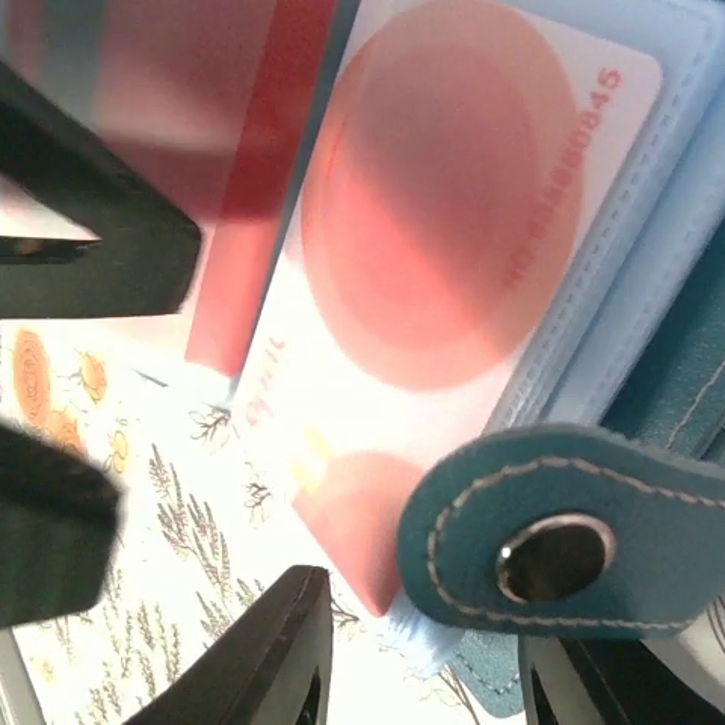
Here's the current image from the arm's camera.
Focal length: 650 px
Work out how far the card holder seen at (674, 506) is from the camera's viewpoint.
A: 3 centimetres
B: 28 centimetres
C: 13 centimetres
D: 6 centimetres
D
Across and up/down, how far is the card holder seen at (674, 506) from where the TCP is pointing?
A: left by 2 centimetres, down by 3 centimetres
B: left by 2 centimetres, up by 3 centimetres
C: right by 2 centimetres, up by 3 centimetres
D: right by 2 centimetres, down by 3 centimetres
C
